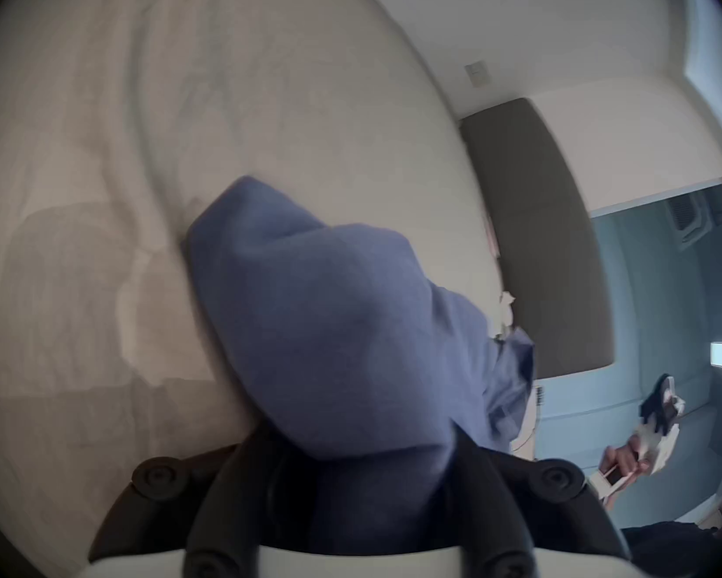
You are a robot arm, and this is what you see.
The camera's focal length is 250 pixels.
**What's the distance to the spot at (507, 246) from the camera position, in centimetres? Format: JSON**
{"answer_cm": 100.8}

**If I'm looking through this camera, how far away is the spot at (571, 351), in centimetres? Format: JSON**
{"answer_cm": 75.8}

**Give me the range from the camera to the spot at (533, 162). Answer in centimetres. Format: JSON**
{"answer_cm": 92.6}

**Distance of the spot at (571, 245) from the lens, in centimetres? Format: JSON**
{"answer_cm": 80.2}

